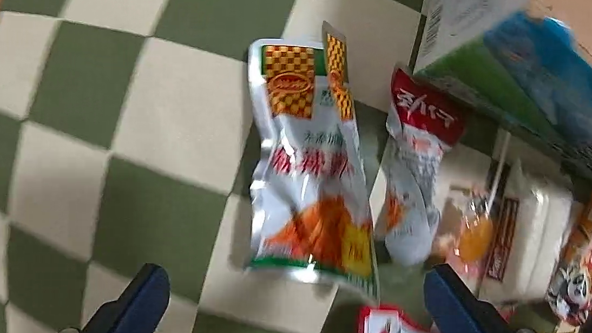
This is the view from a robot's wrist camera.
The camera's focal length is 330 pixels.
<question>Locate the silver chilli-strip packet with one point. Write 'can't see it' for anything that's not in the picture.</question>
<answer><311, 177></answer>
